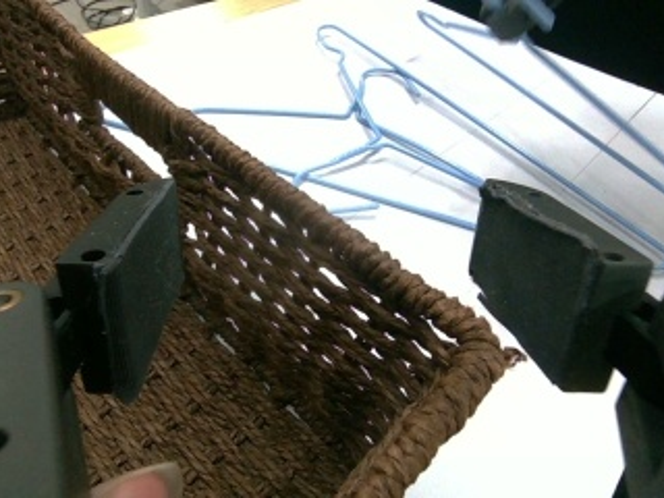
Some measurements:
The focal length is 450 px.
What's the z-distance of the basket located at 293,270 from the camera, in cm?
17 centimetres.
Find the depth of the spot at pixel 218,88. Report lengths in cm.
41 centimetres.
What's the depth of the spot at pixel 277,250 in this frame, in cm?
17 centimetres.
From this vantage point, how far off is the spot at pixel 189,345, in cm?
23 centimetres.
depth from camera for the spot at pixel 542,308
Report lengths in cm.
9 centimetres.
